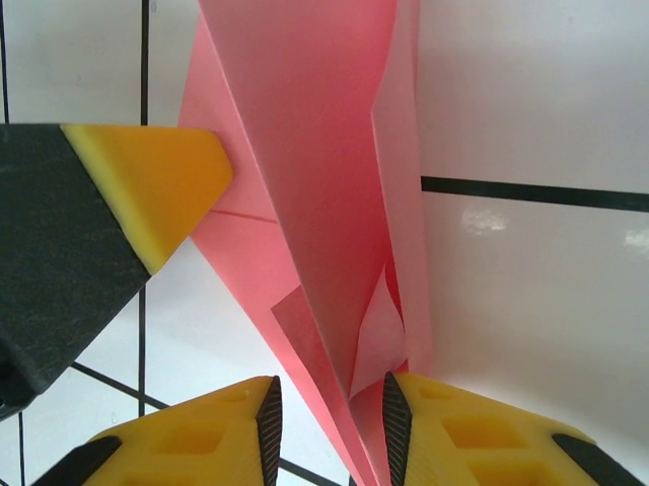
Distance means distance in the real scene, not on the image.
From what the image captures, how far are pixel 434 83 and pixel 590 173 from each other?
43 mm

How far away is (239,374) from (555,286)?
10.5 centimetres

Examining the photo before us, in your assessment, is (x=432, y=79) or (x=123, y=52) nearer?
(x=432, y=79)

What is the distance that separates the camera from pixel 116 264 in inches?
3.44

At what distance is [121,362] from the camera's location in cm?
17.6

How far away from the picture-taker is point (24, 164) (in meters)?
0.077

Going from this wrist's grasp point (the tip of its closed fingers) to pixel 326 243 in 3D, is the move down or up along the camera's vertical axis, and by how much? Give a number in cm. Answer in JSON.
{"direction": "up", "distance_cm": 3.5}

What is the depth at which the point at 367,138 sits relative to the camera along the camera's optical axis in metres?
0.098

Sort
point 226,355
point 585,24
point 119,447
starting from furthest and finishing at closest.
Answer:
1. point 226,355
2. point 585,24
3. point 119,447

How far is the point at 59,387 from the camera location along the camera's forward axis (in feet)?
0.663

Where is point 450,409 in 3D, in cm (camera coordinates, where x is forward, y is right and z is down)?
(7.1, 2.3, 2.9)

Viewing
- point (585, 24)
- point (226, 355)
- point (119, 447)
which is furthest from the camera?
point (226, 355)

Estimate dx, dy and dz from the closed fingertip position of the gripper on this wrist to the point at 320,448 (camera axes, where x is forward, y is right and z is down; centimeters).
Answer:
(3.8, -0.3, 3.2)

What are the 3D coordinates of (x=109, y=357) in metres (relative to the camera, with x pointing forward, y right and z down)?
(0.180, -0.097, 0.050)

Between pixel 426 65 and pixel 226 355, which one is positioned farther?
pixel 226 355

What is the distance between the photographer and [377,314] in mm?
100

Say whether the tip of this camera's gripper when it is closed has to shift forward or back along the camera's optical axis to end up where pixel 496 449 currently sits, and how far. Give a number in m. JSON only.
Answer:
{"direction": "back", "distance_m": 0.034}

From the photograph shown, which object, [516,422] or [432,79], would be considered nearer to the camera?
[516,422]

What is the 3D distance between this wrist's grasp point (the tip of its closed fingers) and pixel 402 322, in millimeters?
25

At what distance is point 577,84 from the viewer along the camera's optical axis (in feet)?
0.290

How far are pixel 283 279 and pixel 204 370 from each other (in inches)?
2.14

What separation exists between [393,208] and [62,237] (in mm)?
72

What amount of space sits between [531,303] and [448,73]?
61mm

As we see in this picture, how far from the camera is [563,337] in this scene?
0.095 meters

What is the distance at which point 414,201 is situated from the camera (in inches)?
3.84

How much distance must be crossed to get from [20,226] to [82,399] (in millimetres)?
151

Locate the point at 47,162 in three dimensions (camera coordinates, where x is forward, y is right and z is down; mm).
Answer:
(78, -55, -17)
